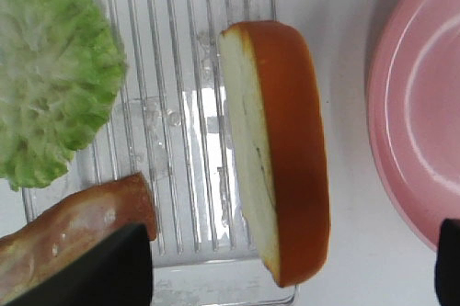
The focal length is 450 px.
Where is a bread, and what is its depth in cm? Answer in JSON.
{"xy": [269, 72], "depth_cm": 14.0}
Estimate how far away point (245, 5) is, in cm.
26.7
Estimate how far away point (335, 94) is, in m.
0.28
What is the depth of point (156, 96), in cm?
27.1
